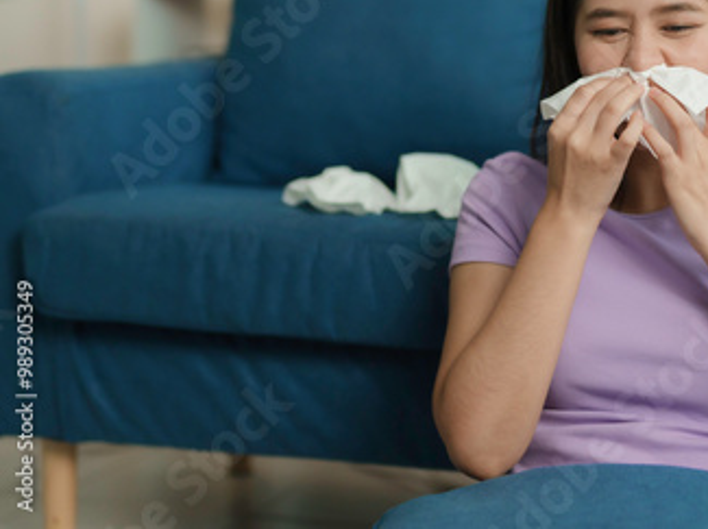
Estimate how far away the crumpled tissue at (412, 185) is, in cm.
370.4
